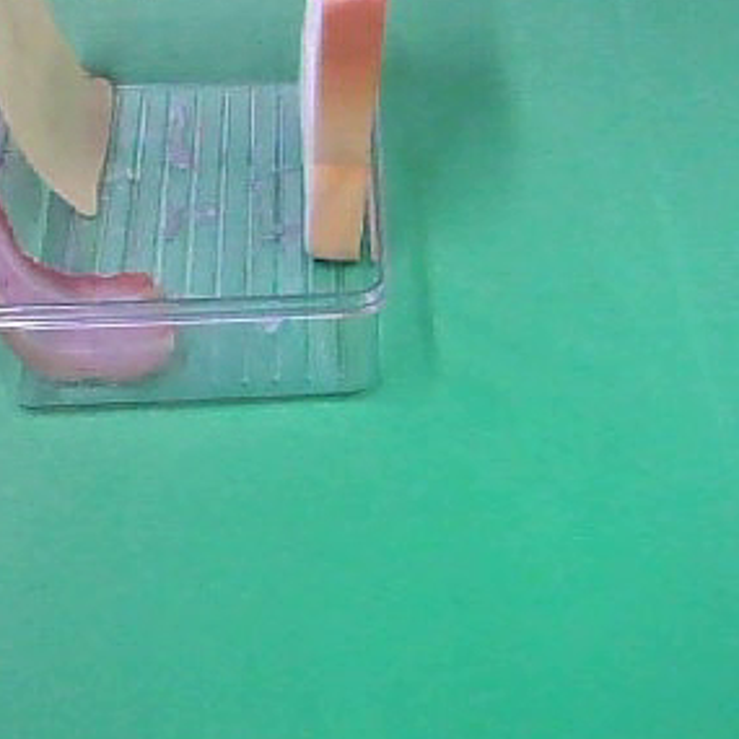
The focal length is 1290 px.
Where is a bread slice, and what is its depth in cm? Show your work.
Position in the image: (343, 27)
Endpoints: (302, 116), (372, 122)
Apparent size = sqrt((372 - 302)^2 + (122 - 116)^2) = 70 px
Actual size: about 2.3 cm
Distance = focal length * actual size / apparent size = 1290 * 2.3 / 70 = 42.4 cm
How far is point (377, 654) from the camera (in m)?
0.38
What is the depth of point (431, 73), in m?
0.54
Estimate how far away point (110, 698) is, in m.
0.38
